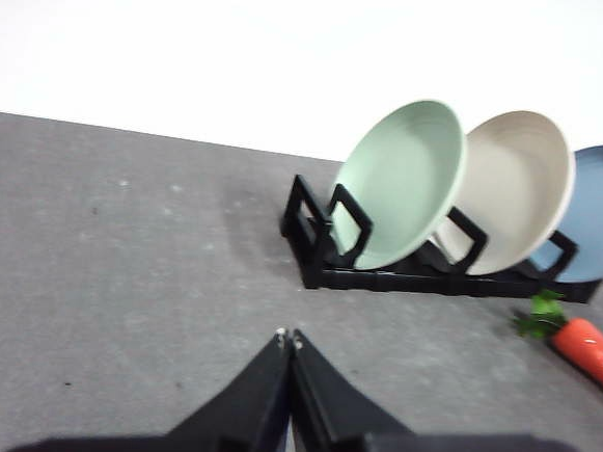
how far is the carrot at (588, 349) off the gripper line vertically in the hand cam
down by 18.2 cm
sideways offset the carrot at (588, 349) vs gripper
right by 29.4 cm
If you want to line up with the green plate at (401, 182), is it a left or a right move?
right
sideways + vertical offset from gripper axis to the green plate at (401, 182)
right by 12.8 cm and down by 4.4 cm
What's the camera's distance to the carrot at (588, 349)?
46.4 cm
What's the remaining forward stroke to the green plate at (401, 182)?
41.5 cm
